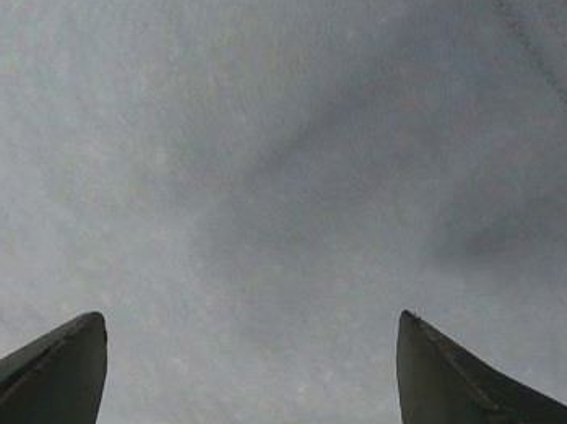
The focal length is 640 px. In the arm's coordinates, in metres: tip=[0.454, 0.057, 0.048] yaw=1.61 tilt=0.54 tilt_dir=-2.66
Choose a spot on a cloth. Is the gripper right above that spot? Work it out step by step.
Cloth: at (249, 112)
Going straight down, the gripper lands at: (283, 275)
Gap right in the picture ≈ -0.009 m
Gap up in the picture ≈ 0.044 m
Picture right, in the arm's axes = (cos(yaw), sin(yaw)) = (cos(1.61), sin(1.61)) = (-0.039, 0.999)
Picture up, in the arm's axes = (-sin(yaw), cos(yaw)) = (-0.999, -0.039)
Move = gap right × picture right + gap up × picture up = -0.009 × (-0.039, 0.999) + 0.044 × (-0.999, -0.039) = (-0.044, -0.011) m
Goal = tip + move = (0.454, 0.057) + (-0.044, -0.011) = (0.410, 0.046) m
Distance to move = √((-0.044)² + (-0.011)²) = 0.045 m
Lined up (within 0.02 m)? 0.045 ≥ 0.02, so no
